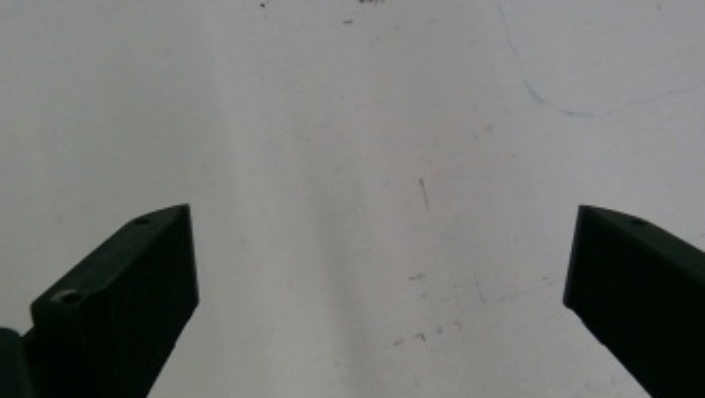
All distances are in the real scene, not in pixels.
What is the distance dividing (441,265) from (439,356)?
4.3 centimetres

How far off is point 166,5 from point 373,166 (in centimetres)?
12.5

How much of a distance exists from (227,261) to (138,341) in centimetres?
14.0

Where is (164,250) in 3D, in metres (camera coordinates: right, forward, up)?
(-0.035, 0.084, -0.010)

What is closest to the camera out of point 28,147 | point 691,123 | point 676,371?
point 676,371

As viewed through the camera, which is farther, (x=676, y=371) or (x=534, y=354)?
(x=534, y=354)

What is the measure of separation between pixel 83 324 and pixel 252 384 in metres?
0.162

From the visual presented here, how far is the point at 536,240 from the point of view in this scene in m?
0.224

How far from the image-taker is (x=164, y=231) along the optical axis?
84mm

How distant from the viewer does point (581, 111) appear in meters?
0.231

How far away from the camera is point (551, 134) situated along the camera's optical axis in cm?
22.9

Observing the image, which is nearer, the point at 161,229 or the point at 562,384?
the point at 161,229

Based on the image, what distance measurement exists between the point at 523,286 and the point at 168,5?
21.7cm

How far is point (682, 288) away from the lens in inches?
2.82

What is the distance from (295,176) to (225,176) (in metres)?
0.033

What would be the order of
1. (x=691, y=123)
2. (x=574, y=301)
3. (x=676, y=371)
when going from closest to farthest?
(x=676, y=371) → (x=574, y=301) → (x=691, y=123)

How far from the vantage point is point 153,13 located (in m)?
0.216

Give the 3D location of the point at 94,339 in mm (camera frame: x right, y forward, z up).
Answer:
(-37, 64, -20)

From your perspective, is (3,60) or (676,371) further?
(3,60)

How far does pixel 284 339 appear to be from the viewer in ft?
0.693

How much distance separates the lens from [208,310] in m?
0.209

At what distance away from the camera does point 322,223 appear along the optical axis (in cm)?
21.6

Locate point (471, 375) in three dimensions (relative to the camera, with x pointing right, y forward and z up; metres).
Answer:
(0.056, 0.217, -0.083)
